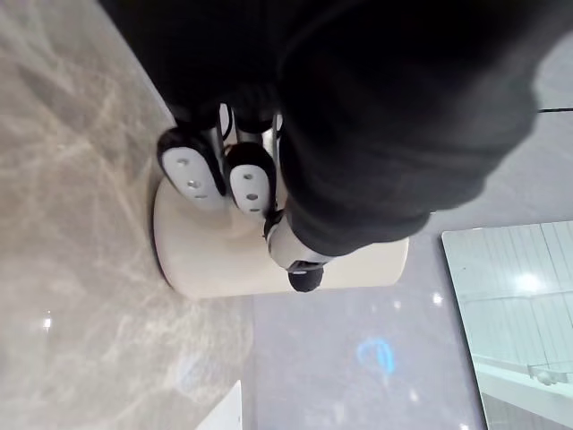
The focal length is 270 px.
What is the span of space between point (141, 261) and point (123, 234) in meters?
0.02

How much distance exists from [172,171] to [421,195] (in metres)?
0.09

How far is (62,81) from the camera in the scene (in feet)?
0.26

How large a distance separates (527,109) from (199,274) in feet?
0.46

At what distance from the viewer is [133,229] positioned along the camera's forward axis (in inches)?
4.37

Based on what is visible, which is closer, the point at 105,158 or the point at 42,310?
the point at 42,310

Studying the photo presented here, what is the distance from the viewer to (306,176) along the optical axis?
6.5 cm

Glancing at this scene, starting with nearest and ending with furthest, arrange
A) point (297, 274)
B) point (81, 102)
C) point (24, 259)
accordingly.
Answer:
point (24, 259) < point (81, 102) < point (297, 274)

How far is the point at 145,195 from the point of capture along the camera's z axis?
0.400 feet

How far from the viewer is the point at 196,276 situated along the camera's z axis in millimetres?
143

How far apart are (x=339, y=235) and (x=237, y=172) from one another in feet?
0.15

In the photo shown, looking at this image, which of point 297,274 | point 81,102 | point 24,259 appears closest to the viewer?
point 24,259

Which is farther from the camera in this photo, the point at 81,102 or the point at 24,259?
the point at 81,102

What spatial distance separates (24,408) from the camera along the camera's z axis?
6.1cm

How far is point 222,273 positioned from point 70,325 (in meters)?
0.07

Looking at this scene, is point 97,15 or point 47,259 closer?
point 47,259

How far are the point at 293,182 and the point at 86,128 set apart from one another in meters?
0.07

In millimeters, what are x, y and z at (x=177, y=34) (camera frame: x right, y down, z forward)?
(-23, -38, 54)

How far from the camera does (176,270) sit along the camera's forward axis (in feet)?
0.48

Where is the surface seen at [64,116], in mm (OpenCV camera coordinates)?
(-68, -32, 80)

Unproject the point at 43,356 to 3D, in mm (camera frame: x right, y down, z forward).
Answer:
(-63, 34, 68)

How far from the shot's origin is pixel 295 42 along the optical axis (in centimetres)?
5.0

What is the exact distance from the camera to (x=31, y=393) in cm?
6.3
